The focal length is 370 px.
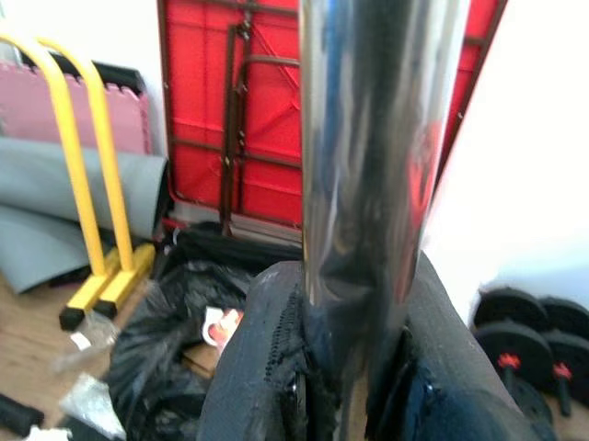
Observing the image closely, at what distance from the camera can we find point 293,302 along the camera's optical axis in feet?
0.247

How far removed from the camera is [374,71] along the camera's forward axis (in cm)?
6.6

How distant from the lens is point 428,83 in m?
0.068

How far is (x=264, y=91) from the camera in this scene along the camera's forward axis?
1.089 m

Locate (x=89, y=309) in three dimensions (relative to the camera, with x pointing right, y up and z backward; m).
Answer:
(-0.607, -0.273, -1.106)

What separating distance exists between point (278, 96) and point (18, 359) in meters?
1.003

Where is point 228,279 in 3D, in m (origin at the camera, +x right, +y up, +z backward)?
(-0.177, -0.168, -1.005)

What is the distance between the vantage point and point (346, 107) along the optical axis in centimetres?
6.9

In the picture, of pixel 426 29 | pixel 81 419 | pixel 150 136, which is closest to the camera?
pixel 426 29

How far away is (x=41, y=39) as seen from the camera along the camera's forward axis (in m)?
0.879

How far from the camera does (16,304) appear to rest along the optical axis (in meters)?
1.141

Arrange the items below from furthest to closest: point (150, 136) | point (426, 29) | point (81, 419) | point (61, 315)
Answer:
point (150, 136)
point (61, 315)
point (81, 419)
point (426, 29)

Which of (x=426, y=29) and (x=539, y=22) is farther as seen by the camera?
(x=539, y=22)

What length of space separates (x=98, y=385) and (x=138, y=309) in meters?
0.261

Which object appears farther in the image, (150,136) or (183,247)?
(150,136)

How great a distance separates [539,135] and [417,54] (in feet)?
3.967

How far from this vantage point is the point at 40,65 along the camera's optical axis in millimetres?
875

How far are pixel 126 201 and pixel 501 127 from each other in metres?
1.121

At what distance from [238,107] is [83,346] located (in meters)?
0.785

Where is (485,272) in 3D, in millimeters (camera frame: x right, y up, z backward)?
(555, -162, -1091)

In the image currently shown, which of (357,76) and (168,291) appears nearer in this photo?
(357,76)

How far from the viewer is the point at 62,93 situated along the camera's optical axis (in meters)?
0.906

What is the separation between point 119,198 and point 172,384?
564 mm
